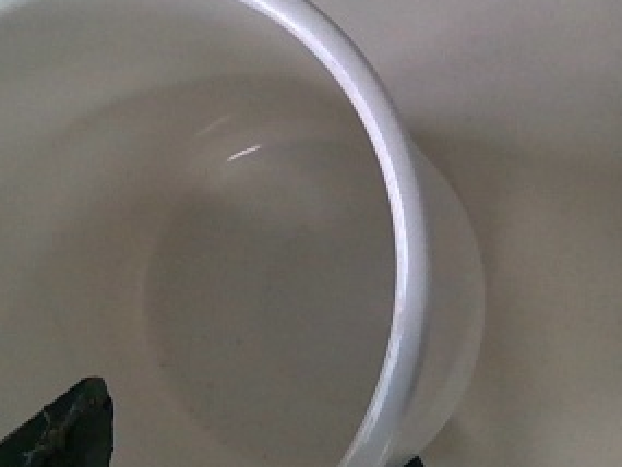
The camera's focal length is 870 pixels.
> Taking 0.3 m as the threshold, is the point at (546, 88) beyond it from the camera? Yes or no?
no
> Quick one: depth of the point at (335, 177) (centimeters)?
about 20.4 cm
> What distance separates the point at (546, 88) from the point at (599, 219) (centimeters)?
about 3.2 cm
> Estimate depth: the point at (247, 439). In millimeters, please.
about 200 mm
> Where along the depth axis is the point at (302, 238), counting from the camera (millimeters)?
about 204 mm
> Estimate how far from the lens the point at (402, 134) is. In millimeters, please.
about 109 mm
